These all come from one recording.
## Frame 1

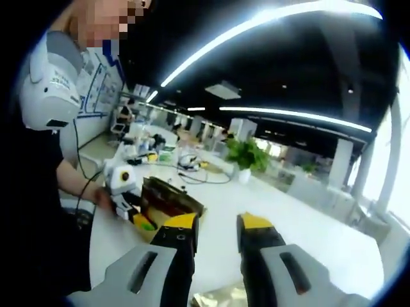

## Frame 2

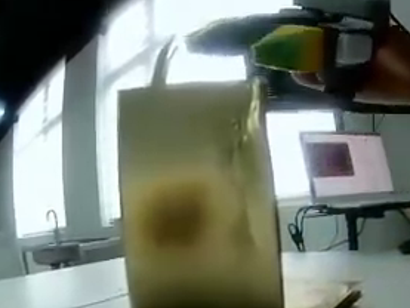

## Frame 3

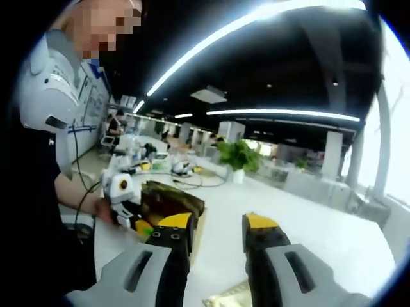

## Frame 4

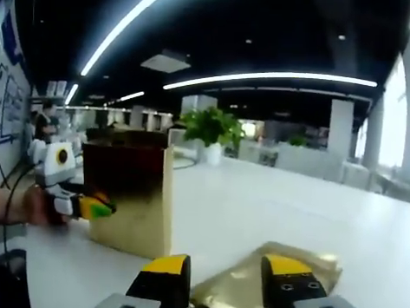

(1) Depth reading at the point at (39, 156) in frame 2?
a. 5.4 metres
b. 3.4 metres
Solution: b
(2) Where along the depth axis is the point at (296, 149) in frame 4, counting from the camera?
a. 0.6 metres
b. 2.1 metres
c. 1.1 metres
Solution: c
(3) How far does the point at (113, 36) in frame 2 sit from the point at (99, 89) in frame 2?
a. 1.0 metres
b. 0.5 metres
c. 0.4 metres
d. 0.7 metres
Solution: b
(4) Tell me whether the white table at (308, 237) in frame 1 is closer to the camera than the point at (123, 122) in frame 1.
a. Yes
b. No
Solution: a
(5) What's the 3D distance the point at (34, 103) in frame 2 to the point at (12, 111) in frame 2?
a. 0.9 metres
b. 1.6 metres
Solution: a
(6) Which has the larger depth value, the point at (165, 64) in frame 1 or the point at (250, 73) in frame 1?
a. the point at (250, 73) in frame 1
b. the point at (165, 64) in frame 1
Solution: b
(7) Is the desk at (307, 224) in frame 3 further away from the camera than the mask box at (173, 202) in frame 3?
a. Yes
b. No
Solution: a
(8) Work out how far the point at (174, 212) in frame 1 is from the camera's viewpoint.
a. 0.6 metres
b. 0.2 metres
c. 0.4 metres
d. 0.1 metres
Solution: b
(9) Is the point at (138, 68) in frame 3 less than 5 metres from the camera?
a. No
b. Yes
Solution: b
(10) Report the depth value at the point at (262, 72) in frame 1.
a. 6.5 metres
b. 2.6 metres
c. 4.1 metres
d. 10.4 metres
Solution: b
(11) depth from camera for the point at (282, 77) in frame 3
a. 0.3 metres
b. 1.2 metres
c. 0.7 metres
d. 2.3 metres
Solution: d
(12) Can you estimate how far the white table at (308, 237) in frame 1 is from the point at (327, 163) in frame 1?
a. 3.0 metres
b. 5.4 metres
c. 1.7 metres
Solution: b
